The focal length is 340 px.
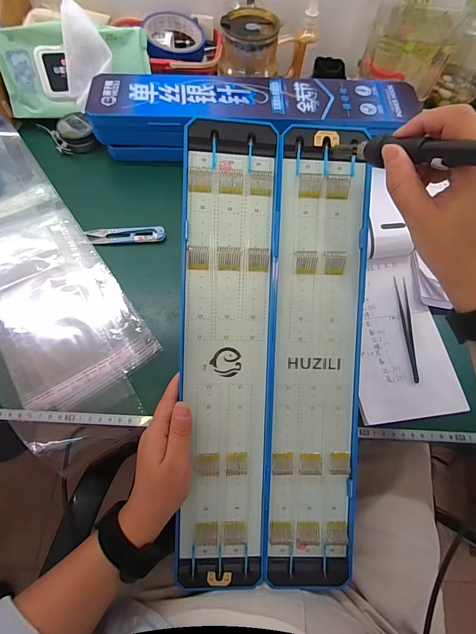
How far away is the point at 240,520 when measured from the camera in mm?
340

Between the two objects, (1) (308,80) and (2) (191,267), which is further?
(1) (308,80)

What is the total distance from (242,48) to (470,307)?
0.458 m

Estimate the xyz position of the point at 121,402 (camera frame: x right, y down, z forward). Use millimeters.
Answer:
(-119, 87, 347)

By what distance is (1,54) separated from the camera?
1.476 feet

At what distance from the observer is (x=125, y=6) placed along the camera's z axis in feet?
1.735

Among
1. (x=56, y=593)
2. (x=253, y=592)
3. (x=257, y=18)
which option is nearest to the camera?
(x=56, y=593)

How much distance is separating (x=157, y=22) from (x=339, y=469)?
68.1 centimetres

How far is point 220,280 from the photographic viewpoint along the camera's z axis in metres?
0.325

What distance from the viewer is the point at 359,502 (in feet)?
1.339

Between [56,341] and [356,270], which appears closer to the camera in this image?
[356,270]

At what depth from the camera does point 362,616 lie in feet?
1.161

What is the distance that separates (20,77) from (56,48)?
64 mm

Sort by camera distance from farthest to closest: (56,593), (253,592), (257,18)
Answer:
(257,18) → (253,592) → (56,593)

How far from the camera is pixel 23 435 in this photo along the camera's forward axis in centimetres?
34.3

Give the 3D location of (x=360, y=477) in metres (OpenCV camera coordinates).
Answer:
(0.150, 0.197, 0.417)

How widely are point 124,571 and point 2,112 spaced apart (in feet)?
1.953

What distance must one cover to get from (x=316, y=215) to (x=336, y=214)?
0.065 ft

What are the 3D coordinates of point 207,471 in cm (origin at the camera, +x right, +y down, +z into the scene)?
(-3.0, 15.2, 33.4)

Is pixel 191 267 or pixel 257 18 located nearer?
pixel 191 267

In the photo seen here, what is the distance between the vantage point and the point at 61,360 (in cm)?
36.6

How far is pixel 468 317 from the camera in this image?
0.765 feet

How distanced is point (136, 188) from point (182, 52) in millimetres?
213
